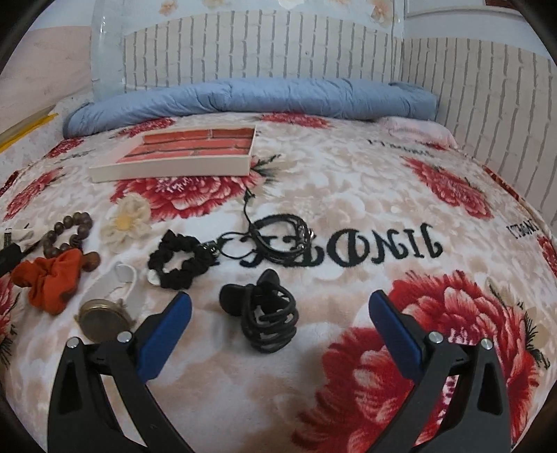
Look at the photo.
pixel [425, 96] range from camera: 70.8 centimeters.
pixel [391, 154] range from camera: 49.5 centimeters.
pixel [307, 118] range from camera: 73.1 centimeters.
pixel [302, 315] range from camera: 15.1 centimeters.
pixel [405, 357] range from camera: 6.4 centimeters.
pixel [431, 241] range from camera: 22.6 centimeters.
